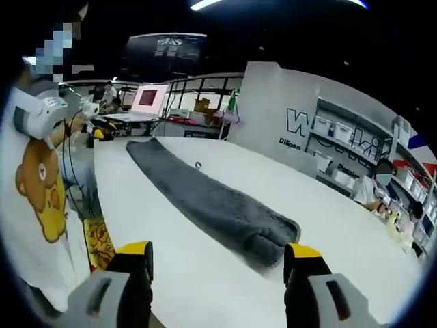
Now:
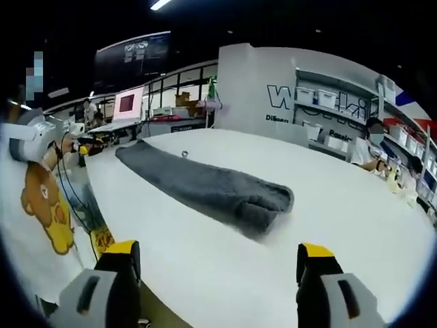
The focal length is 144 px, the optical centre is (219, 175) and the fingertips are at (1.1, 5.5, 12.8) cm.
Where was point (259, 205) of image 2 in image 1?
[269, 239]
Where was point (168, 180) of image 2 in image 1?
[178, 191]
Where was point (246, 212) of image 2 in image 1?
[256, 245]
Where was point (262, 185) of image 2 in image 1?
[272, 216]
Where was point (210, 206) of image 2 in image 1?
[219, 230]
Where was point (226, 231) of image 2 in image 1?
[232, 259]
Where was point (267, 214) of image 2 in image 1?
[276, 250]
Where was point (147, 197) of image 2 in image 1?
[153, 205]
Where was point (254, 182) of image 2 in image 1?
[264, 211]
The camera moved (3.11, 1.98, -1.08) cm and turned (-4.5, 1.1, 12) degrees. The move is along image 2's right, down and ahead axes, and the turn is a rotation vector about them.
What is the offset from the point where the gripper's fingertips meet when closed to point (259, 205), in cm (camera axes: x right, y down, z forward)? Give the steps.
In image 1: (269, 239)
Lens distortion: too large to triangulate
Estimated depth ≈ 22.9 cm
Right of the camera ≈ 6.5 cm
Down from the camera ≈ 5.0 cm
From the fingertips = (right, down, depth) - fingertips = (6.5, 5.0, 22.9) - (1.1, 5.5, 12.8) = (5.4, -0.5, 10.1) cm
Is that point where the fingertips would close? no
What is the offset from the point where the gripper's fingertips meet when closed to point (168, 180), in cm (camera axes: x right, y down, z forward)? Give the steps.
In image 1: (178, 191)
Lens distortion: too large to triangulate
Estimated depth ≈ 35.1 cm
Right of the camera ≈ -13.1 cm
Down from the camera ≈ 1.2 cm
From the fingertips = (right, down, depth) - fingertips = (-13.1, 1.2, 35.1) - (1.1, 5.5, 12.8) = (-14.2, -4.3, 22.3) cm
Is that point where the fingertips would close? no
